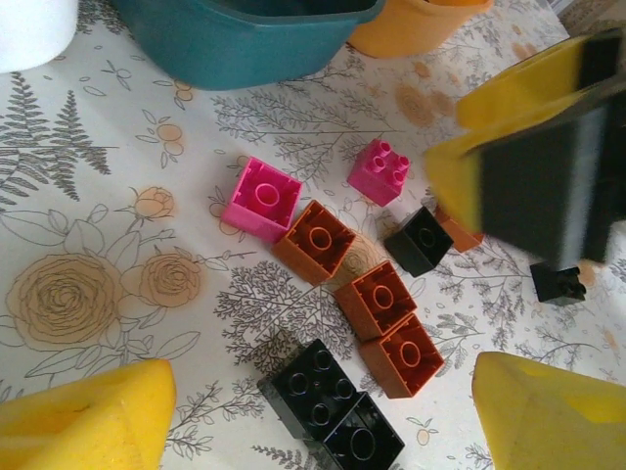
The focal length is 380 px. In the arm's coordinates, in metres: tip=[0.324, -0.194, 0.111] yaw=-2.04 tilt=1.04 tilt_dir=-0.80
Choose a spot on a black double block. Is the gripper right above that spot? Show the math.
Black double block: pixel (339, 423)
Where the gripper would land: (222, 406)
Offset right in the image ~ 0.045 m
Offset up in the image ~ -0.007 m
Image right, in the arm's axes = (cos(yaw), sin(yaw)) = (cos(-2.04), sin(-2.04)) = (-0.452, -0.892)
Image up, in the arm's axes = (-sin(yaw), cos(yaw)) = (0.892, -0.452)
Move = offset right * image right + offset up * image up = 0.045 * (-0.452, -0.892) + (-0.007) * (0.892, -0.452) = (-0.027, -0.037) m
New position = tip + move = (0.324, -0.194) + (-0.027, -0.037) = (0.297, -0.231) m
Length of the move = sqrt((-0.027)**2 + (-0.037)**2) = 0.046 m
Lined up (within 0.02 m)? 0.046 >= 0.02, so no
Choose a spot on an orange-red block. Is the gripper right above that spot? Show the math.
Orange-red block: pixel (314, 249)
Where the gripper would land: (222, 406)
Offset right in the image ~ 0.034 m
Offset up in the image ~ 0.074 m
Image right, in the arm's axes = (cos(yaw), sin(yaw)) = (cos(-2.04), sin(-2.04)) = (-0.452, -0.892)
Image up, in the arm's axes = (-sin(yaw), cos(yaw)) = (0.892, -0.452)
Move = offset right * image right + offset up * image up = 0.034 * (-0.452, -0.892) + 0.074 * (0.892, -0.452) = (0.051, -0.064) m
New position = tip + move = (0.324, -0.194) + (0.051, -0.064) = (0.375, -0.258) m
Length of the move = sqrt(0.051**2 + (-0.064)**2) = 0.082 m
Lined up (within 0.02 m)? 0.082 >= 0.02, so no
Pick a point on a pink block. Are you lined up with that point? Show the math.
Pink block: pixel (261, 205)
Where the gripper would land: (222, 406)
Offset right in the image ~ 0.003 m
Offset up in the image ~ 0.091 m
Image right, in the arm's axes = (cos(yaw), sin(yaw)) = (cos(-2.04), sin(-2.04)) = (-0.452, -0.892)
Image up, in the arm's axes = (-sin(yaw), cos(yaw)) = (0.892, -0.452)
Move = offset right * image right + offset up * image up = 0.003 * (-0.452, -0.892) + 0.091 * (0.892, -0.452) = (0.080, -0.044) m
New position = tip + move = (0.324, -0.194) + (0.080, -0.044) = (0.404, -0.238) m
Length of the move = sqrt(0.080**2 + (-0.044)**2) = 0.091 m
Lined up (within 0.02 m)? 0.091 >= 0.02, so no
